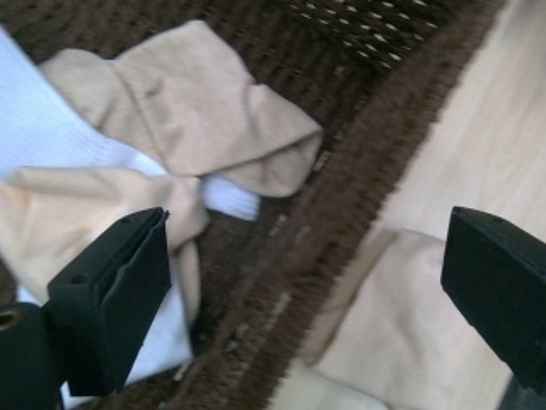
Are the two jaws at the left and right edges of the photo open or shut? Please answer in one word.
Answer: Open
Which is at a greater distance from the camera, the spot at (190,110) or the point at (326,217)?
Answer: The spot at (190,110)
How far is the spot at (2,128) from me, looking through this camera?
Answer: 17.6 centimeters
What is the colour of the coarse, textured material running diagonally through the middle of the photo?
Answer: The coarse, textured material is dark brown.
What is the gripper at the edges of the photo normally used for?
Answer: It is normally used for grasping and holding objects.
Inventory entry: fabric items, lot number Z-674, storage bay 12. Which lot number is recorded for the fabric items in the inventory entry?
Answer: Lot number Z-674
